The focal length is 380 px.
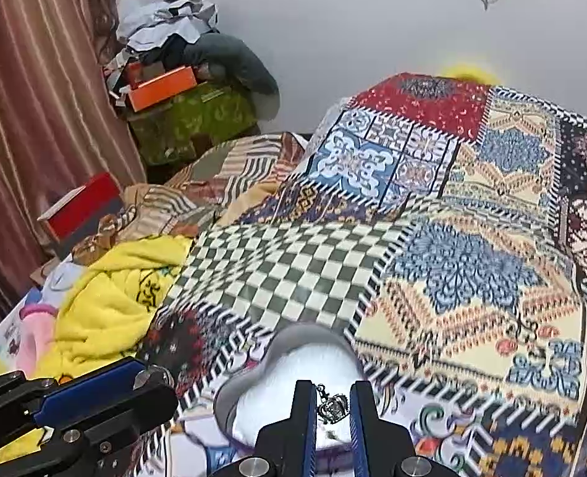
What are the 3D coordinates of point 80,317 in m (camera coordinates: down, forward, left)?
(0.101, 0.484, 0.312)

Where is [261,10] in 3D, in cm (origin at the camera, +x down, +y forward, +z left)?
(-102.7, 148.2, 15.9)

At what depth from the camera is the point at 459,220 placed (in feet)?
1.206

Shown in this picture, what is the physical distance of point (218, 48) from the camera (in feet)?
4.793

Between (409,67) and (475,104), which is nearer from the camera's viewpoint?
(475,104)

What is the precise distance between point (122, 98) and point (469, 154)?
1.533 metres

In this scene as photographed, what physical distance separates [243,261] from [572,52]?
1303 millimetres

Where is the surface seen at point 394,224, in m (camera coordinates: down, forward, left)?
(-0.014, 0.351, -0.094)

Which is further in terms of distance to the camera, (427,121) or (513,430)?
(427,121)

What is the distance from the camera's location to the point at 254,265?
0.349 m

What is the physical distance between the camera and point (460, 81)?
68.1 centimetres

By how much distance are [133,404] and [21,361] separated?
27.85 inches

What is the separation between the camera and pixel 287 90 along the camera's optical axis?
169.2cm

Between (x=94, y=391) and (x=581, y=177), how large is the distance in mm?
636

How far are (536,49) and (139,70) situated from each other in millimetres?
1543

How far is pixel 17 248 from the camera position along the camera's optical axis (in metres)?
1.389

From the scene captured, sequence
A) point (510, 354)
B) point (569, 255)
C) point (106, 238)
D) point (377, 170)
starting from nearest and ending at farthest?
point (510, 354)
point (569, 255)
point (377, 170)
point (106, 238)

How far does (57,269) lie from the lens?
0.812 metres

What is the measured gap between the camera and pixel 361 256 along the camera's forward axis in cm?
31.2

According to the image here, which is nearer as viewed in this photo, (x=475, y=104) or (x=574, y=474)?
(x=574, y=474)

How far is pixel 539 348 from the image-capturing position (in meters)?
0.212

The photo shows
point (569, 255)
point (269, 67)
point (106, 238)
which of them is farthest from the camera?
point (269, 67)

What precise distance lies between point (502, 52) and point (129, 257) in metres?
1.311
